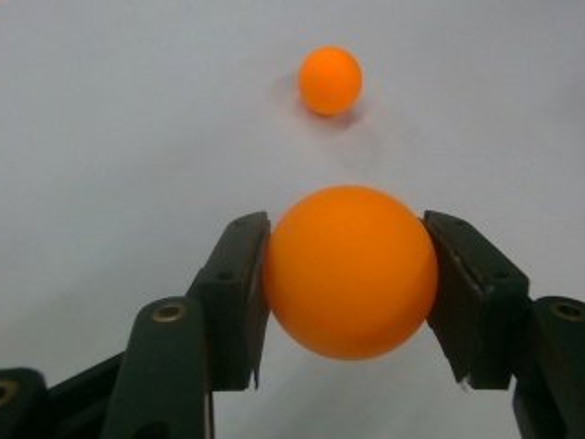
The straight-line distance between the spot at pixel (485, 17) and the orange ball @ (350, 271) is 37.9 centimeters.
Along the camera's viewing axis, the orange ball @ (350, 271) is 6.9 centimeters out.
The camera's distance to the spot at pixel (161, 211) comes out to 20.7 centimeters.
Looking through the camera, the spot at pixel (258, 99) is about 25.9 centimeters away.
Looking at the spot at pixel (534, 233) and the spot at pixel (459, 130), the camera sits closer to the spot at pixel (534, 233).
